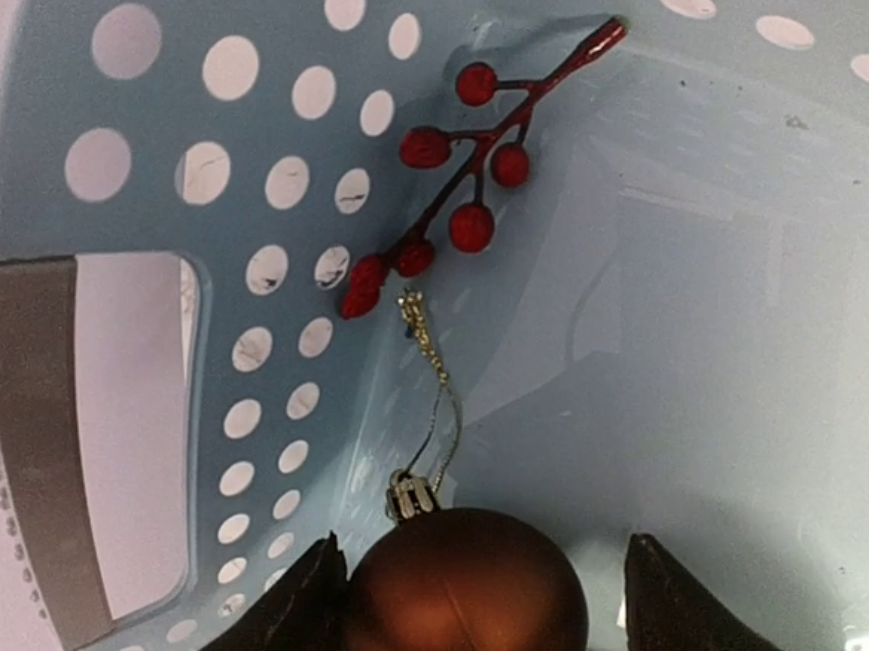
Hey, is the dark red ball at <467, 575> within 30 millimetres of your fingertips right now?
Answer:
Yes
